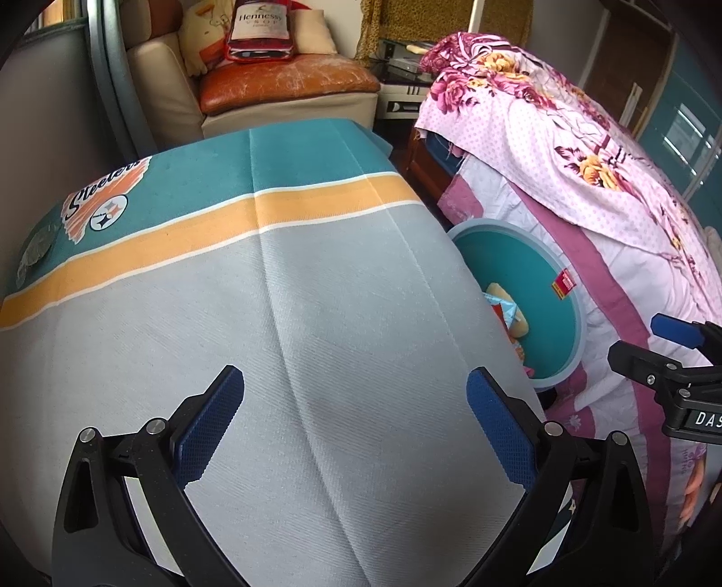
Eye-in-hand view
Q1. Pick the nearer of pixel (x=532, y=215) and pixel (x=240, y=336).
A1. Pixel (x=240, y=336)

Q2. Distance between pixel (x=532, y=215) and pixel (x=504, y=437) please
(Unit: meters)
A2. 0.496 m

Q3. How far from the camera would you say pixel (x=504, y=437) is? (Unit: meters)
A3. 0.075 m

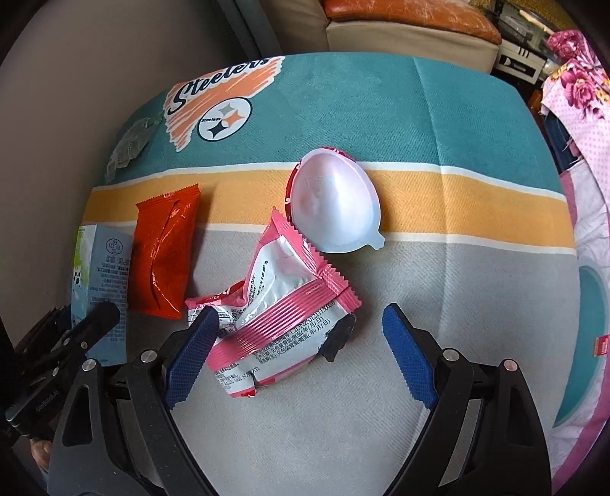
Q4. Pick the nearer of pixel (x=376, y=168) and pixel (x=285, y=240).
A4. Pixel (x=285, y=240)

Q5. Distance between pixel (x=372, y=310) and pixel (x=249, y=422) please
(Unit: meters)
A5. 0.117 m

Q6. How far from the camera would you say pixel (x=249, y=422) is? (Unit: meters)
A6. 0.128 m

